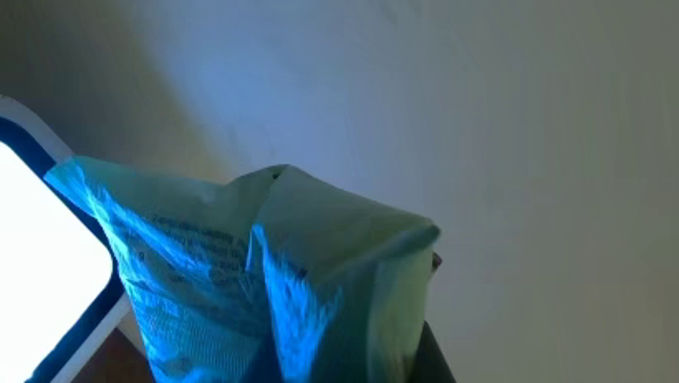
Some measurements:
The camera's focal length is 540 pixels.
point column 663, row 226 depth from viewpoint = 18.5 cm
point-to-point distance point column 411, row 136–point column 580, row 349 = 12.2 cm
estimated depth of point column 580, row 349 = 22.8 cm
estimated depth of point column 451, row 320 = 23.2 cm
point column 297, row 85 distance from lens = 17.9 cm
point column 479, row 143 camera range = 17.9 cm
point column 668, row 184 distance to camera = 17.5 cm
Euclidean point column 668, row 184–point column 479, row 143 = 6.3 cm
